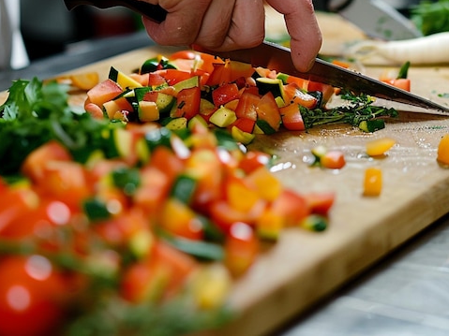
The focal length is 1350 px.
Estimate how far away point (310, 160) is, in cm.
95.4
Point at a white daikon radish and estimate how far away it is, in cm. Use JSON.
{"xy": [418, 49], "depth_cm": 117.7}
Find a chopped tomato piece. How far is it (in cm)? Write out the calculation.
Pixel: (269, 111)
Opposite edges: (263, 94), (276, 130)
Apparent span = sqrt((276 - 263)^2 + (130 - 94)^2) = 38 px
Real span ≈ 2.8 cm
Distance = focal length * real span / apparent span = 1350 * 2.8 / 38 = 99.5 cm
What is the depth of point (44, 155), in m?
0.838
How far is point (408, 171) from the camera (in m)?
0.929
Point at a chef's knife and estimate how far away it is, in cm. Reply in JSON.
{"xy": [255, 56], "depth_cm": 103.8}
